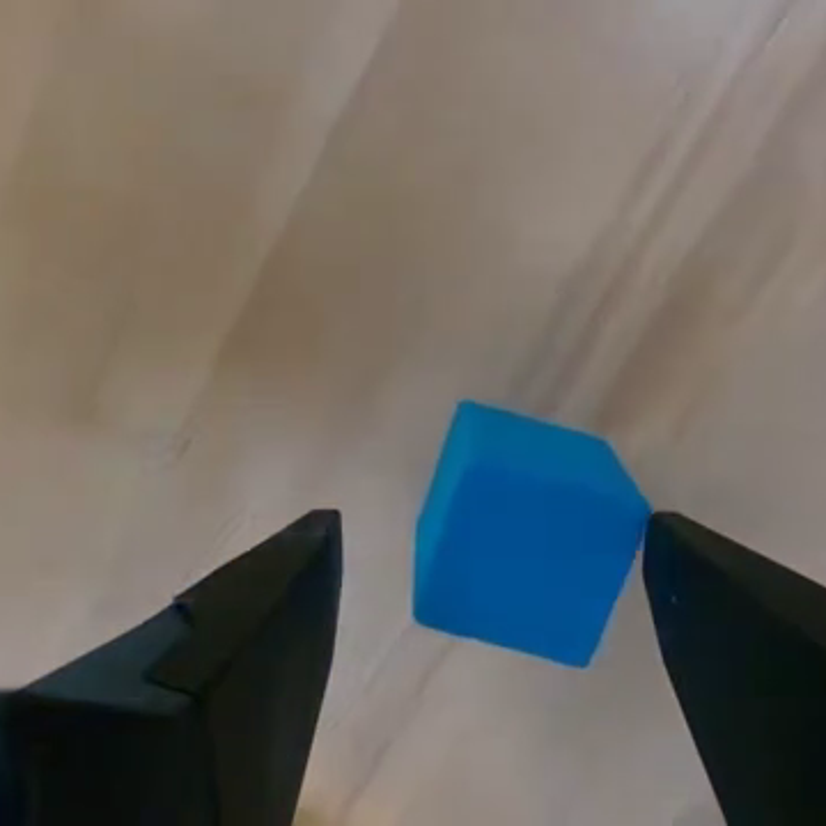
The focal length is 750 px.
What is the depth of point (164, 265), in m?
0.125
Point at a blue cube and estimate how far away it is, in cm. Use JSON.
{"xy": [528, 533], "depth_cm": 10.9}
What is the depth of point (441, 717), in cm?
15.3
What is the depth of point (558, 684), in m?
0.151
